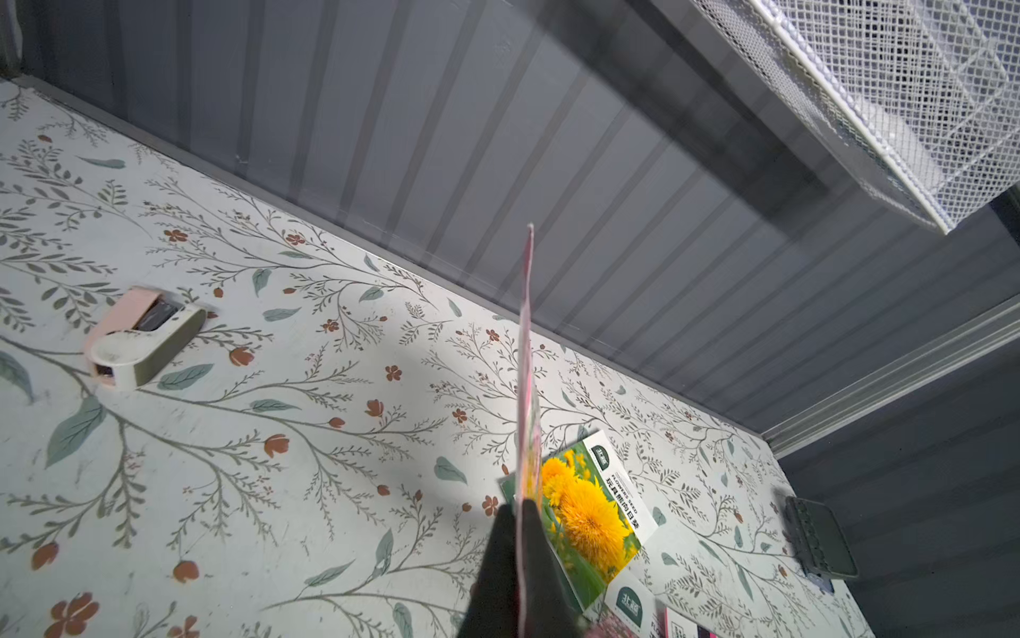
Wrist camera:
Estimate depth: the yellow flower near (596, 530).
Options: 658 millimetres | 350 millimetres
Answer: 350 millimetres
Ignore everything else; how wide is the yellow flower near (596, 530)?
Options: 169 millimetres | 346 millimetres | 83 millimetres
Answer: 83 millimetres
